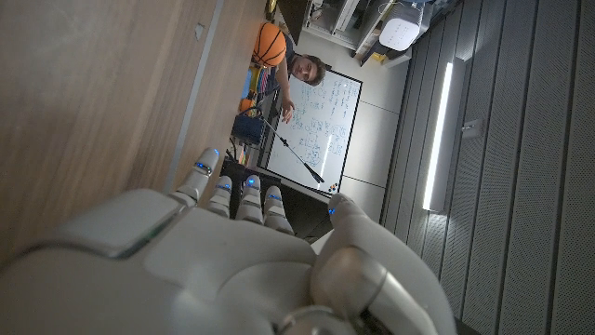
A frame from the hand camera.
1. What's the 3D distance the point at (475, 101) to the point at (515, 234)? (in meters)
around 0.953 m
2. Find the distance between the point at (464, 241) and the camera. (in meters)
around 1.461 m
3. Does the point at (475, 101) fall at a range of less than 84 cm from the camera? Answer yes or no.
no
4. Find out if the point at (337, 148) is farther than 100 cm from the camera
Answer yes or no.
yes
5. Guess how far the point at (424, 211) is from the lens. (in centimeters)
around 185.2 cm
